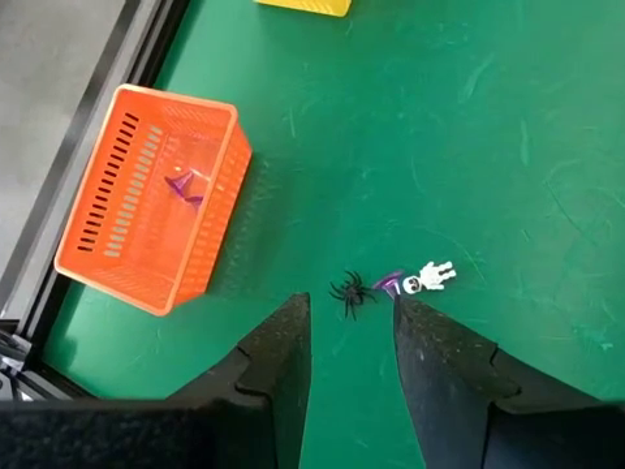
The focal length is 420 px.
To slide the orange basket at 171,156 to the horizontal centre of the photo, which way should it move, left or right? right
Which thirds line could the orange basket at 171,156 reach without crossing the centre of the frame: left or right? left
